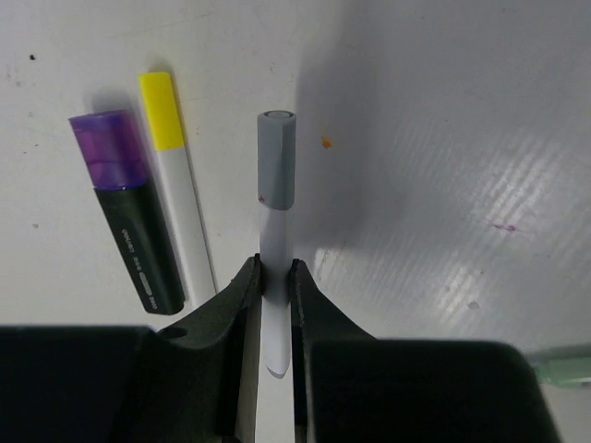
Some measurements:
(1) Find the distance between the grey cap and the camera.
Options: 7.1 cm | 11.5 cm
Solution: 11.5 cm
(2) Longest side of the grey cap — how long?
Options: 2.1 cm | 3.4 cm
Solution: 3.4 cm
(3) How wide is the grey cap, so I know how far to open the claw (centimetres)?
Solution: 1.3 cm
